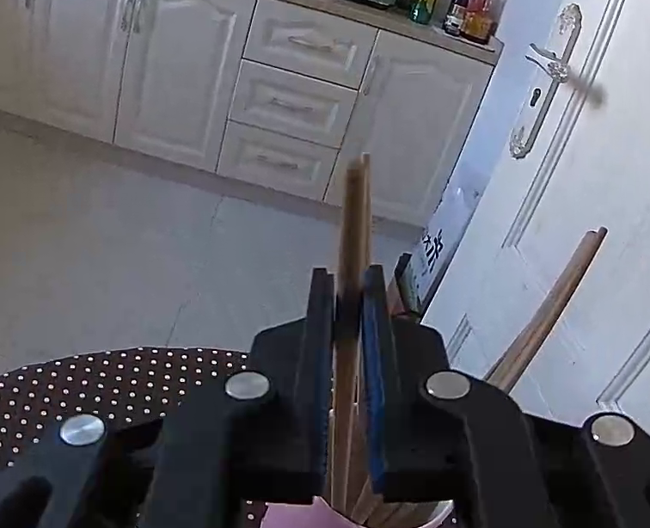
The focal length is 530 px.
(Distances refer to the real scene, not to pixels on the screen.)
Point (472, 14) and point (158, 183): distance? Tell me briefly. The distance of point (472, 14) from point (158, 183) is about 125.2 centimeters.
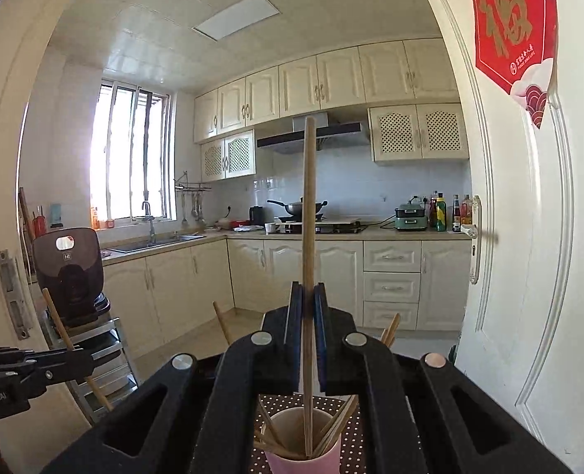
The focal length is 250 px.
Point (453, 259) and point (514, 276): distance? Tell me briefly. The distance of point (453, 259) from point (514, 276) is about 120.3 centimeters.
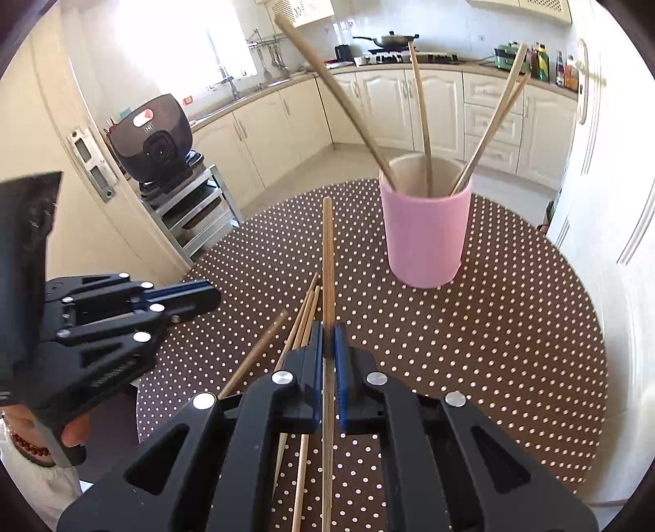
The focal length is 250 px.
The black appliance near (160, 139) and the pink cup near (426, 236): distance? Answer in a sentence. The distance of the black appliance near (160, 139) from the pink cup near (426, 236) is about 84.4 centimeters.
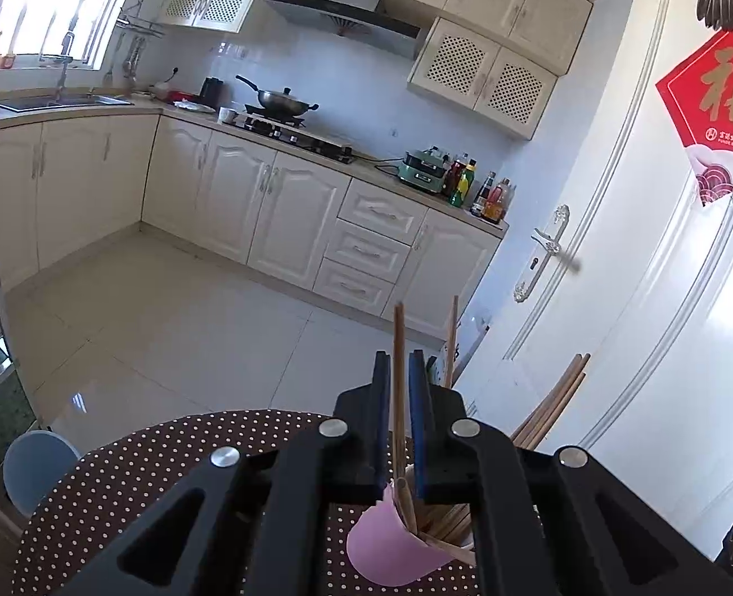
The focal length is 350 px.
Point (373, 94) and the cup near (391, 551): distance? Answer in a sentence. The distance of point (373, 94) from the cup near (391, 551) is about 216.7 centimeters.
